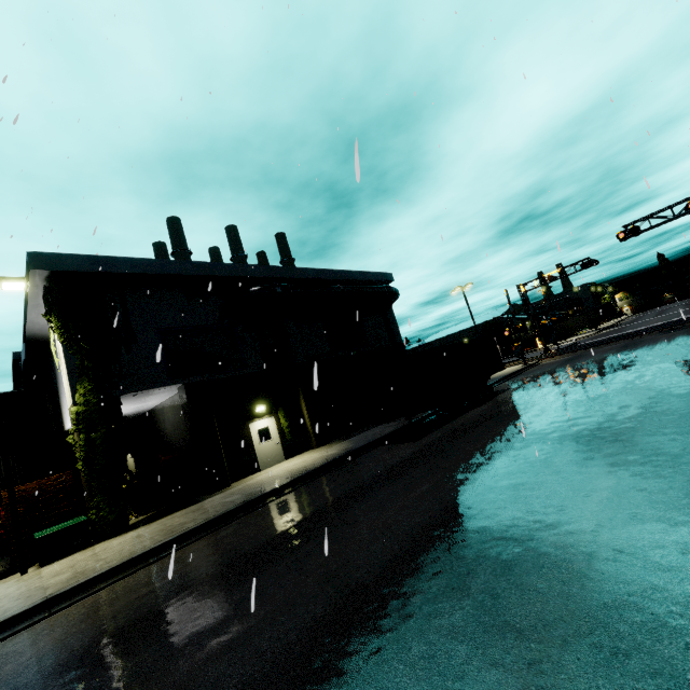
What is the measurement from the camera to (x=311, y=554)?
664 cm

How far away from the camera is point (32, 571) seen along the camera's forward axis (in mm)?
10727

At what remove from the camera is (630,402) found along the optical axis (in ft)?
34.3

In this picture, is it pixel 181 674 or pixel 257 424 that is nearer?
pixel 181 674

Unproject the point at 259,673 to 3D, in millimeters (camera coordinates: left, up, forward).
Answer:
(985, -3773, 3965)

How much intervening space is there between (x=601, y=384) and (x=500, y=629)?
47.1 feet

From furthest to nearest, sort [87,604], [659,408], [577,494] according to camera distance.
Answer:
[659,408] > [87,604] > [577,494]

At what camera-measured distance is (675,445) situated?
6.59 metres

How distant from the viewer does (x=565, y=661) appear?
119 inches

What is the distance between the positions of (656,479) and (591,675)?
412cm

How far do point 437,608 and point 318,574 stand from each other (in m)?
2.39

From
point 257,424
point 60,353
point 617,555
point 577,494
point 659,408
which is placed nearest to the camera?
point 617,555

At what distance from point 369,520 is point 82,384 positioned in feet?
38.9

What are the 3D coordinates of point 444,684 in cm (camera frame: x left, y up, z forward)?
(-91, -309, 314)

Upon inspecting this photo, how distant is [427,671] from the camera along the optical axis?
131 inches

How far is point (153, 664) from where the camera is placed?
186 inches

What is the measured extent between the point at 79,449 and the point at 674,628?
1555 cm

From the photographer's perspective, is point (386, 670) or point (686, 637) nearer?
point (686, 637)

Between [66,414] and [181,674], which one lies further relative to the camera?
[66,414]

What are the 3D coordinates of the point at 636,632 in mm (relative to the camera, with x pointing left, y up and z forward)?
(-2604, -2565, 3080)

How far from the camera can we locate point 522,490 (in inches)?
263

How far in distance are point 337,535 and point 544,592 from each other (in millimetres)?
4241

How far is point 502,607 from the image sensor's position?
384 cm
